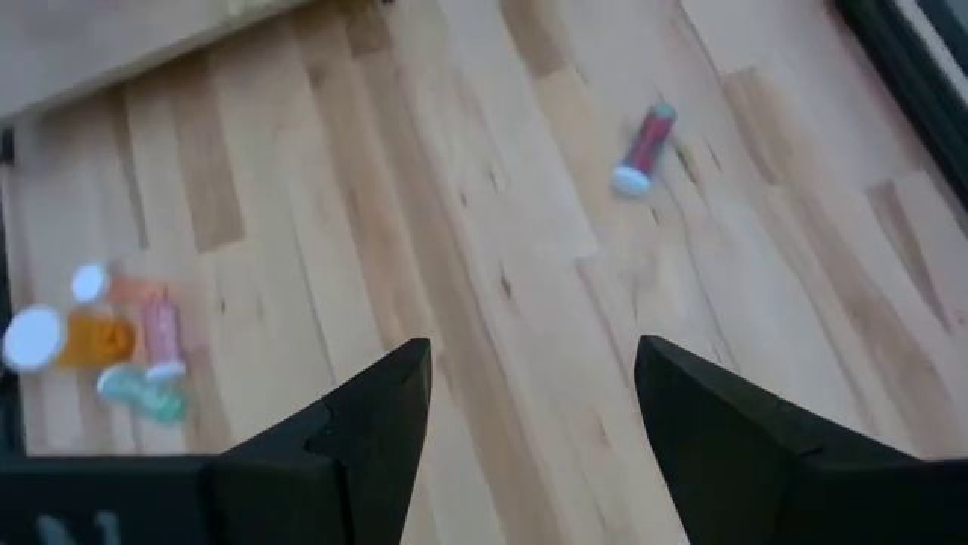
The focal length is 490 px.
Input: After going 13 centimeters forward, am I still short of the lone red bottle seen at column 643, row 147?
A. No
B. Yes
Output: B. Yes
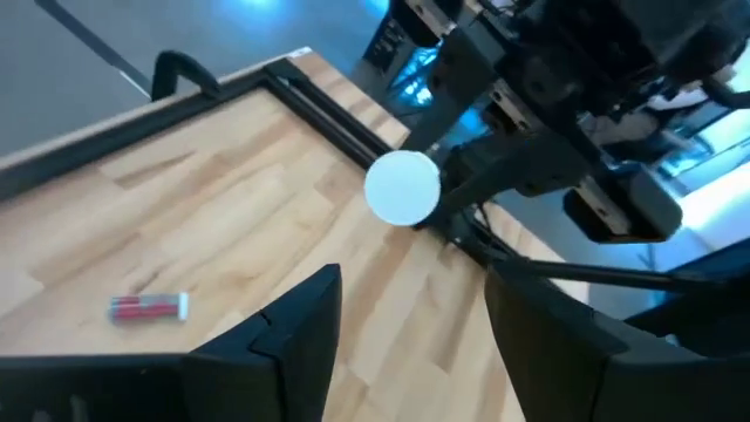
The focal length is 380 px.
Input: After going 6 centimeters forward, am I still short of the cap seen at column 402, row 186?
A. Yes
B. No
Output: B. No
